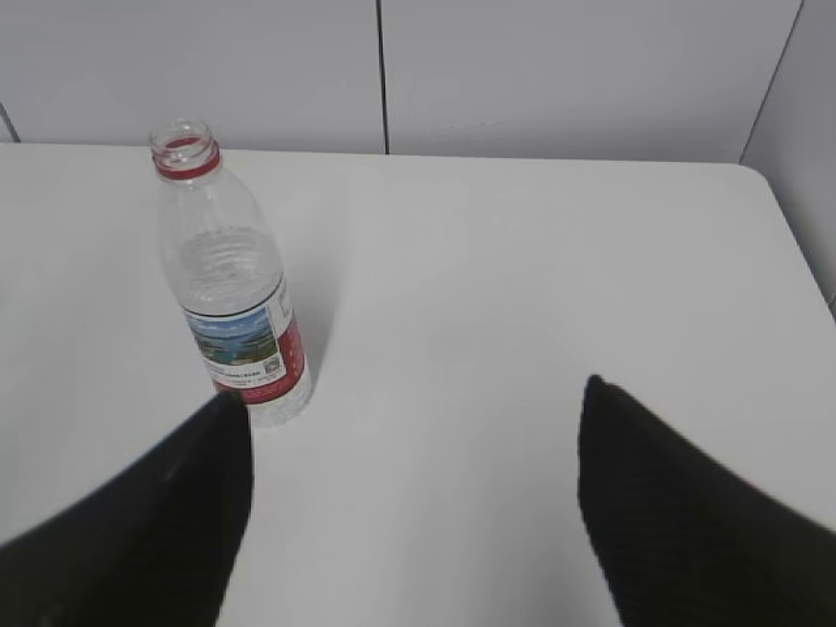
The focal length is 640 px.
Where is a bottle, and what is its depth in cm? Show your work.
Position in the image: (231, 280)
Edges: (175, 296), (277, 249)
Span in pixels = sqrt((277 - 175)^2 + (296 - 249)^2) = 112 px
Real span ≈ 6.1 cm
Depth = focal length * real span / span in pixels = 640 * 6.1 / 112 = 34.9 cm
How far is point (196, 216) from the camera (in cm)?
32.7
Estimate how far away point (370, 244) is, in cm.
57.8
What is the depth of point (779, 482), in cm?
41.5
